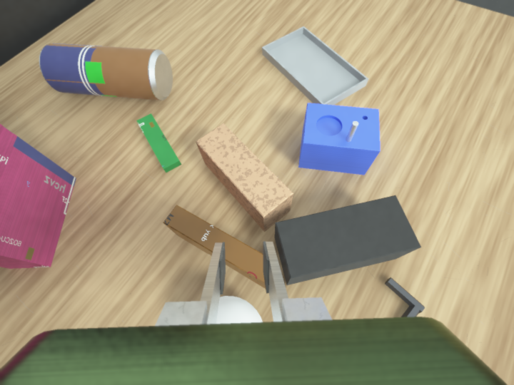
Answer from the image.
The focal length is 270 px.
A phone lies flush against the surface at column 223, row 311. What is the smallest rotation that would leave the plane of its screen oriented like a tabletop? 38 degrees
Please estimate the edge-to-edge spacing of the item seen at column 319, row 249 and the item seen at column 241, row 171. 0.4 inches
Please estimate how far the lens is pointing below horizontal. 65 degrees
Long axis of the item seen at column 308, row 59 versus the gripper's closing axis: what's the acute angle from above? 58 degrees
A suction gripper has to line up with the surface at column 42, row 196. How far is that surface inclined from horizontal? 90 degrees
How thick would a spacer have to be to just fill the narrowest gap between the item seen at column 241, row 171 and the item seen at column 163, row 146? 1.0 inches
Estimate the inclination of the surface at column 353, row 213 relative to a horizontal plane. 0 degrees
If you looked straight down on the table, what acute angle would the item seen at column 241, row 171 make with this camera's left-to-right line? 50 degrees
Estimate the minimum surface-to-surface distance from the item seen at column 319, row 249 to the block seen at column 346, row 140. 1.7 inches
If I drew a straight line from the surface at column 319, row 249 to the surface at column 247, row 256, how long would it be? 2.1 inches
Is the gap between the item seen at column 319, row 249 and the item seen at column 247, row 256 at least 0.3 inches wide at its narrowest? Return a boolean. false
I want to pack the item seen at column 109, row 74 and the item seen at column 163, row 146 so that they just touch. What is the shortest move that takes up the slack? 0.7 inches
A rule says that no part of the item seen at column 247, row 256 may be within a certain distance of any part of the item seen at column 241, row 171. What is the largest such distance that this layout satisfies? 1.0 inches
